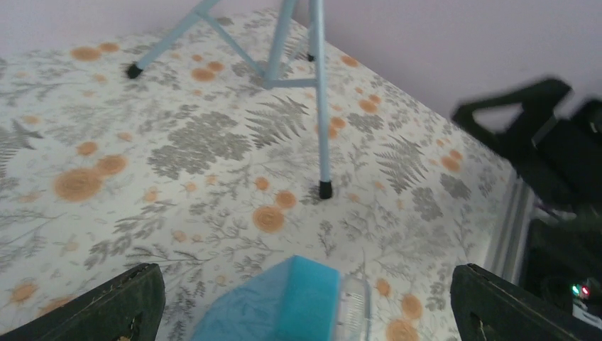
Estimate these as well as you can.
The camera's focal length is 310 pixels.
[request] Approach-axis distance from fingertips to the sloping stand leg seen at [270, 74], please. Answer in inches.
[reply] Roughly 17.2 in.
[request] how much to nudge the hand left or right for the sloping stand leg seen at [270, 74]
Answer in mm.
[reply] Probably 58 mm to the left.
